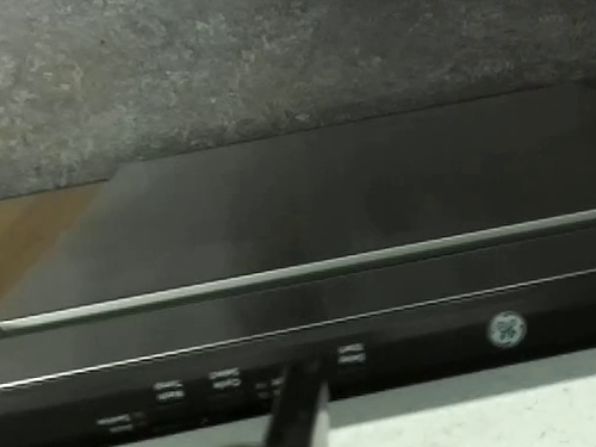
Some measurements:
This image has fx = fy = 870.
(1) At what distance from the camera does the spot at pixel (479, 221) appear (inches)? Return JSON.
Solution: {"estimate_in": 23.2}
(2) At what distance from the camera does the spot at pixel (120, 255) appear (inches)? Return JSON.
Solution: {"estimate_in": 26.8}
(3) At what distance from the camera does the spot at pixel (355, 48) appear (inches)? Return JSON.
Solution: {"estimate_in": 47.8}
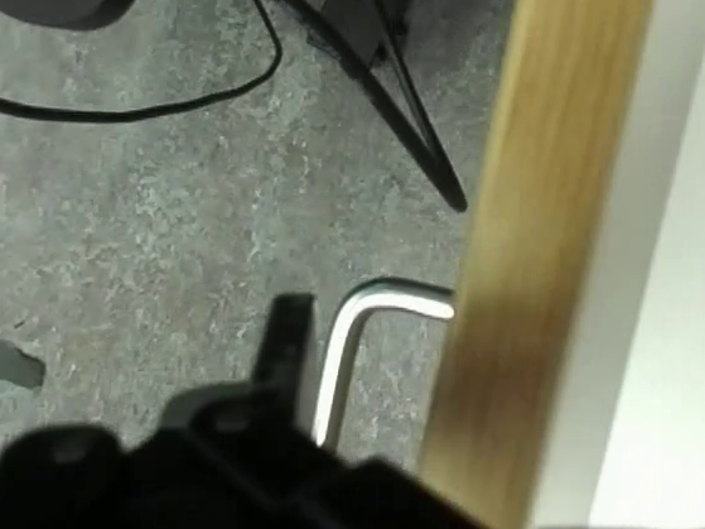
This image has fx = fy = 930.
(4) At what distance from the camera does the spot at pixel (426, 182) appear (inches)? Return JSON.
Solution: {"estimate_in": 37.0}
(5) At what distance from the camera does the spot at pixel (69, 370) appear (inches)? Return JSON.
Solution: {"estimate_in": 41.4}
(6) At what distance from the camera does the spot at pixel (366, 213) appear (inches)? Return JSON.
Solution: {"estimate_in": 37.7}
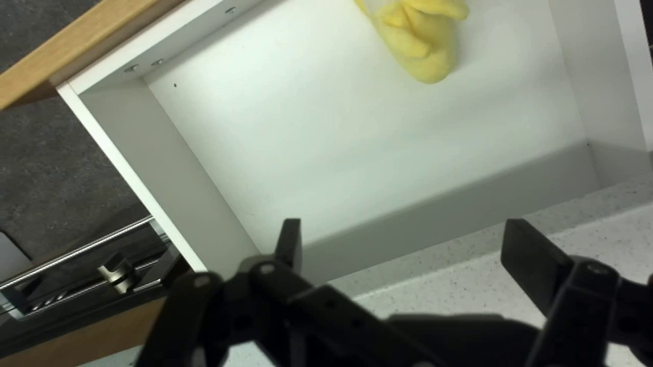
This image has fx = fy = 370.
(7) At what distance from the camera does the spot at pixel (612, 41) appear (inches)? Return JSON.
Solution: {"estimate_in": 9.9}
(8) At what distance from the camera does the spot at pixel (604, 127) appear (inches)? Return JSON.
Solution: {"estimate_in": 12.2}
(9) At what distance from the camera does the spot at pixel (367, 271) appear (inches)? Return JSON.
Solution: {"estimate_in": 11.3}
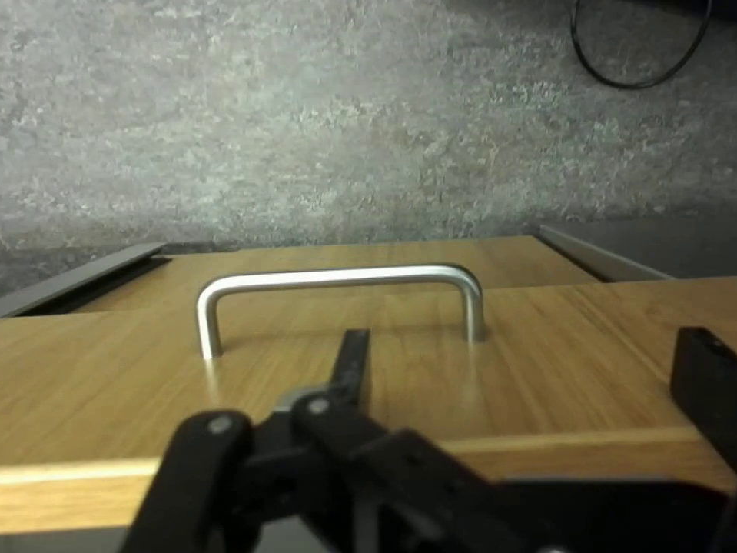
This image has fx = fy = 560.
(10) At what distance from the camera does the spot at pixel (467, 443) appear (inches)? Return JSON.
Solution: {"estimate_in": 5.7}
(11) At what distance from the camera does the spot at pixel (468, 472) appear (inches)? Return JSON.
Solution: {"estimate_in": 3.5}
(12) At what distance from the camera does the spot at pixel (75, 463) appear (inches)? Return JSON.
Solution: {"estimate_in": 6.0}
